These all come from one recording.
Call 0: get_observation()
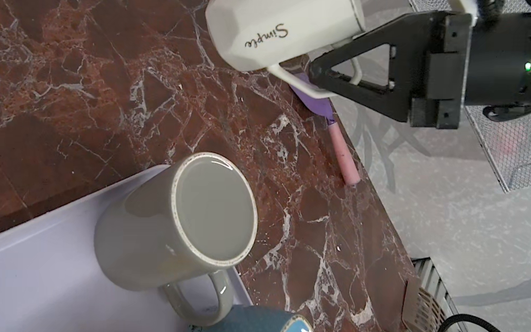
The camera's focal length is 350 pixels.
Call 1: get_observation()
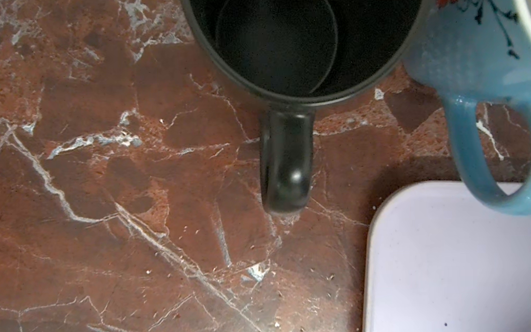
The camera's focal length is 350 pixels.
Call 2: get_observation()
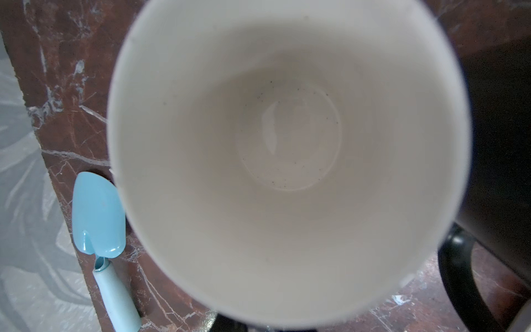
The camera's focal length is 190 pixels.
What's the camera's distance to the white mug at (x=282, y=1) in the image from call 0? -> 24.7 cm
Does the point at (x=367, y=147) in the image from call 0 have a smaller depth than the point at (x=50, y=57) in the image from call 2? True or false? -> false
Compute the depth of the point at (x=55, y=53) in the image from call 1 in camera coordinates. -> 19.6 cm
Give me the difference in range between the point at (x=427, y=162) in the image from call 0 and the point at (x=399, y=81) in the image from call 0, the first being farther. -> 46.2 cm
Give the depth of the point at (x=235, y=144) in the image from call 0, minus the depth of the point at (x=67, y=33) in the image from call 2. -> 29.5 cm
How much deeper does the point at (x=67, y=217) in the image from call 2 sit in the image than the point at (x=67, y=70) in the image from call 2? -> 6.5 cm
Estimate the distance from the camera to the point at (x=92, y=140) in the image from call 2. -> 18.4 cm
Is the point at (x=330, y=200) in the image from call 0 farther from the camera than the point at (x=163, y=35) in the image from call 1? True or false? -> true
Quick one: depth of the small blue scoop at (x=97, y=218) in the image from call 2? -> 19.3 cm
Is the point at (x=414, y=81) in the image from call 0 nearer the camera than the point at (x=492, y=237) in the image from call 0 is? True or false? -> true
